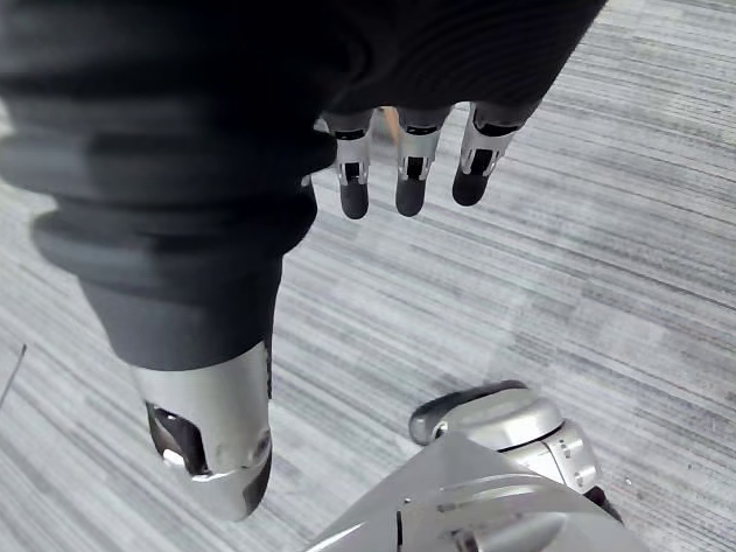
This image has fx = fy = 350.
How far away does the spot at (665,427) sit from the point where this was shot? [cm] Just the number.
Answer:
49.8
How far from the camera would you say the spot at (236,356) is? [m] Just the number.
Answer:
0.067
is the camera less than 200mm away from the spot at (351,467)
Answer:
nope
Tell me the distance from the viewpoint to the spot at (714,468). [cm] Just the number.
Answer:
47.7
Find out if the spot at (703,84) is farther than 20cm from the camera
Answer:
yep
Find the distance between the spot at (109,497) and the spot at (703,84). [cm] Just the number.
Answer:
129.1
